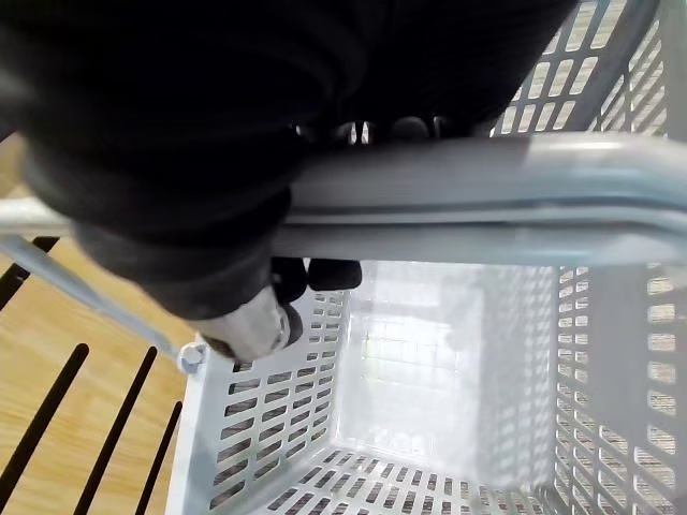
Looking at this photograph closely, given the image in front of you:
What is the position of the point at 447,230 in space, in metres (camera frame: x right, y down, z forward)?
(0.024, -0.009, 0.070)

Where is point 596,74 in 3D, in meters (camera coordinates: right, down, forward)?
(0.156, -0.117, 0.191)

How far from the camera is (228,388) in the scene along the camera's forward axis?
0.211 m

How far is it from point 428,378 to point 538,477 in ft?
0.376

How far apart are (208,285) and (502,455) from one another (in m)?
0.324

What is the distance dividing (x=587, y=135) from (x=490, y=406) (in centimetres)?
29.6

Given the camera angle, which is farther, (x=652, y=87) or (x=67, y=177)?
(x=652, y=87)

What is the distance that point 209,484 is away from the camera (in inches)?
7.93

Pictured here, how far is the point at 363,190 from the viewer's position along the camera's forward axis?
66 mm

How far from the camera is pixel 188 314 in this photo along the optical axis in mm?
68

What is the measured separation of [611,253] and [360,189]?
0.051 meters

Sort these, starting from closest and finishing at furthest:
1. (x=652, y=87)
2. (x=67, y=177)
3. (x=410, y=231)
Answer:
1. (x=67, y=177)
2. (x=410, y=231)
3. (x=652, y=87)

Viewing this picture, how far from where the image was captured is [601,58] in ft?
0.601

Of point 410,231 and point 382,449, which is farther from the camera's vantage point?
point 382,449

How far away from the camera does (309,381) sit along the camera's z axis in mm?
296

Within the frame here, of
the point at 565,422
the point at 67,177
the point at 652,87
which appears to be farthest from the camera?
the point at 565,422

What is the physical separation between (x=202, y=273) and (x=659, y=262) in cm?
8.8

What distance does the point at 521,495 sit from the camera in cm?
26.3

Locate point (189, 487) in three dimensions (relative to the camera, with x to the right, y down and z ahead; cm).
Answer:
(-8.4, 12.6, 18.8)

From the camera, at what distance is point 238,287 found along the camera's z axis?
6.5 cm

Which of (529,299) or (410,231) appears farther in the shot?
(529,299)

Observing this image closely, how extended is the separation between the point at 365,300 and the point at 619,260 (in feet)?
0.924

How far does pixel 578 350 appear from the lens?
23.7 cm
